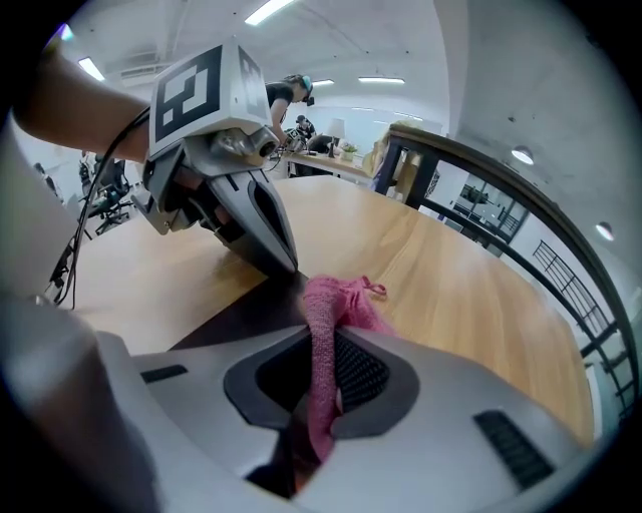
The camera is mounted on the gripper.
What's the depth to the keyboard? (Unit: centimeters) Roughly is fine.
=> Not in frame.
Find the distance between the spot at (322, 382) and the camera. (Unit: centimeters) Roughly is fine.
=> 8 cm.
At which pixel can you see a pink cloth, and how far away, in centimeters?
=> (326, 301), 10 cm
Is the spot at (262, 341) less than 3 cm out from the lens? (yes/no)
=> No.
